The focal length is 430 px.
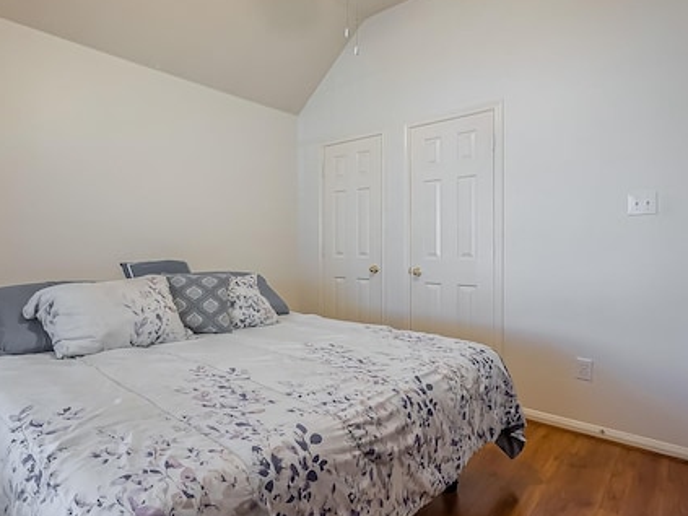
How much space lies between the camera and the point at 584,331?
9.22 ft

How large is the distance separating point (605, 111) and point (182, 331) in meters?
2.67

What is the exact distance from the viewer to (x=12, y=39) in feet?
7.00

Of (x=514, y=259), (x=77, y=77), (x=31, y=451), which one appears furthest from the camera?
(x=514, y=259)

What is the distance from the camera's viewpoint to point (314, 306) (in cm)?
406

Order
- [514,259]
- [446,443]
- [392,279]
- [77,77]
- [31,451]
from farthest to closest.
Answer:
1. [392,279]
2. [514,259]
3. [77,77]
4. [446,443]
5. [31,451]

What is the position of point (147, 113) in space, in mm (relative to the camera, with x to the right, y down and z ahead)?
(-1413, -1033, 2843)

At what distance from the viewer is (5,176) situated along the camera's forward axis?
2.13m

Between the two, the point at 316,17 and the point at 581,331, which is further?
the point at 316,17

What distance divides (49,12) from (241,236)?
2012 millimetres

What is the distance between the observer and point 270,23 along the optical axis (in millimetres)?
3129

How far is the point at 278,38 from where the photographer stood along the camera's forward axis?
3273mm

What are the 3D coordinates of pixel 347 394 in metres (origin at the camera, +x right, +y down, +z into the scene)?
(0.00, 0.44, 1.41)

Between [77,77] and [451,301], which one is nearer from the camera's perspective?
[77,77]

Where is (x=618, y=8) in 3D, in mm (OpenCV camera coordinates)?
(1508, -1407, 2656)

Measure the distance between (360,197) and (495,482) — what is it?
89.2 inches

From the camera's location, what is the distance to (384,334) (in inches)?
87.6

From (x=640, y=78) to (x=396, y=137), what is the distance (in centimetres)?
147

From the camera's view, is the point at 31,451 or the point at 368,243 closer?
the point at 31,451

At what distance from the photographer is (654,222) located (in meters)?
2.59

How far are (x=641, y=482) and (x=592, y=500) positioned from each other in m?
0.37

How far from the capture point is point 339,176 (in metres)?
3.84

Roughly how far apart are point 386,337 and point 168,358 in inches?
40.5
